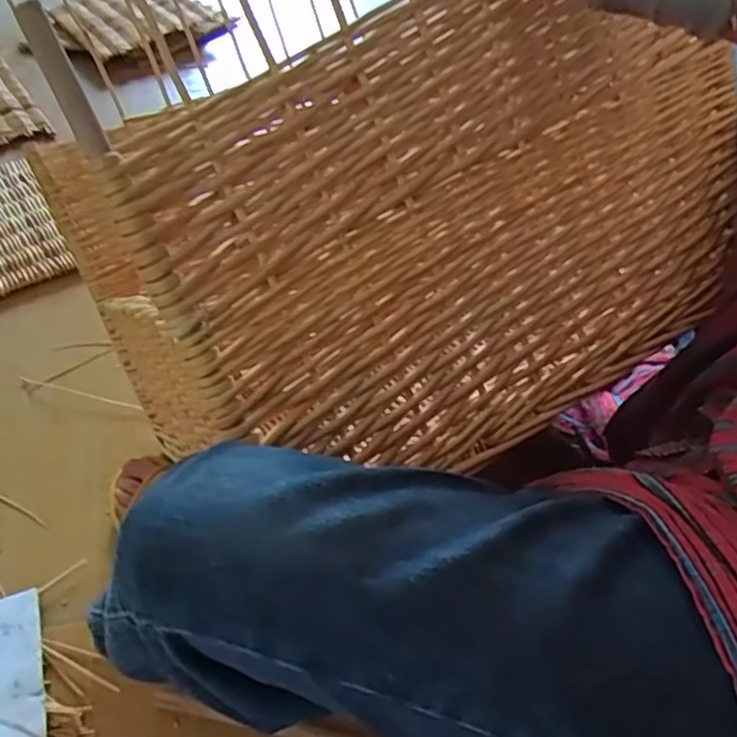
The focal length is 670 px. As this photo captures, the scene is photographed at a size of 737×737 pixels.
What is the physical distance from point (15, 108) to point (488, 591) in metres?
1.328

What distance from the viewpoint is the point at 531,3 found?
49.0 centimetres

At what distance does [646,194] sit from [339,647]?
47.5 cm

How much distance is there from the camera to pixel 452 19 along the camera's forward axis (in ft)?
1.513

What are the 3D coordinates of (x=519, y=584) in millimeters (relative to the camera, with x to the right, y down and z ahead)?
(66, 94, 294)

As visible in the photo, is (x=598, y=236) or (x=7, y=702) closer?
(x=598, y=236)

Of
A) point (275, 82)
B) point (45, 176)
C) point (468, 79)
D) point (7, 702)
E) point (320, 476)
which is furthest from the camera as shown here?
point (45, 176)

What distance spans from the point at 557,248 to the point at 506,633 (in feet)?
1.106

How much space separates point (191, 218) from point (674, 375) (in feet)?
1.505

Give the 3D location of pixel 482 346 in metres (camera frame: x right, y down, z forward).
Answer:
(0.087, -0.017, 0.511)

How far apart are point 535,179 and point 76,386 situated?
2.173 feet

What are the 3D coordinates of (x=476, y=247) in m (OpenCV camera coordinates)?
(0.080, -0.090, 0.497)

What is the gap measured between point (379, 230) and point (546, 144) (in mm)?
162

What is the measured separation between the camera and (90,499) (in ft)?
2.590

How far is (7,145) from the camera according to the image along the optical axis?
1.218 meters

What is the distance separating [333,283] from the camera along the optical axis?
0.448 m

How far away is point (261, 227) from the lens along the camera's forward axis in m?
0.420

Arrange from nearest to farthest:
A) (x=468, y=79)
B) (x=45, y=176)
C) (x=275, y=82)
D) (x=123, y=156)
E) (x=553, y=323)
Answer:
(x=123, y=156) → (x=275, y=82) → (x=468, y=79) → (x=553, y=323) → (x=45, y=176)

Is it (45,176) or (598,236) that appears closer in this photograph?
(598,236)

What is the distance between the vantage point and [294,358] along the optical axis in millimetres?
439

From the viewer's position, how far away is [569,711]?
0.281m

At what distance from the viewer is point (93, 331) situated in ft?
3.139

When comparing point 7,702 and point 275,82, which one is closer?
point 275,82
